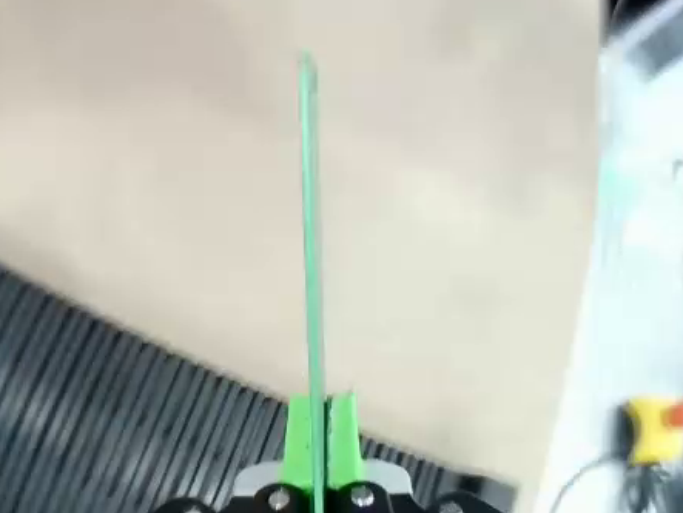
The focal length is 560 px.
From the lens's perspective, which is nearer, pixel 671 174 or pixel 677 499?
pixel 677 499

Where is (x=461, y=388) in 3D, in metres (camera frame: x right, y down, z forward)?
(0.090, 0.098, 0.402)

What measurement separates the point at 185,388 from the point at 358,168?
21.3cm

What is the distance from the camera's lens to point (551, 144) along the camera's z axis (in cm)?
52.5

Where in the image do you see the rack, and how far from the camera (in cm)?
[19,393], 27.0 cm

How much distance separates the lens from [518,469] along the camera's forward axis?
0.400 meters

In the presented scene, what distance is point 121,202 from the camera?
0.349 metres

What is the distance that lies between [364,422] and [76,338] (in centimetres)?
19.4

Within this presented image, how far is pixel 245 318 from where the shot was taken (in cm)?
35.8

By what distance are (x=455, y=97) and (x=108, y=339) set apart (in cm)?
36.1

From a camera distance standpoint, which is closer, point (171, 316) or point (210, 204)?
point (171, 316)

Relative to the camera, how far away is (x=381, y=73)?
1.533ft

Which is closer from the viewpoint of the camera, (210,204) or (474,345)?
(210,204)

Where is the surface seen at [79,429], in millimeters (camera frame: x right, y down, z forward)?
(-145, 95, 277)

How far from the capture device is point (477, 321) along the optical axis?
427 mm

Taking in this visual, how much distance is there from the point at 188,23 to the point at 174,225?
0.175 meters

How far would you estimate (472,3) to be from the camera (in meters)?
0.549

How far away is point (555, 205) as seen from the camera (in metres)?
0.501
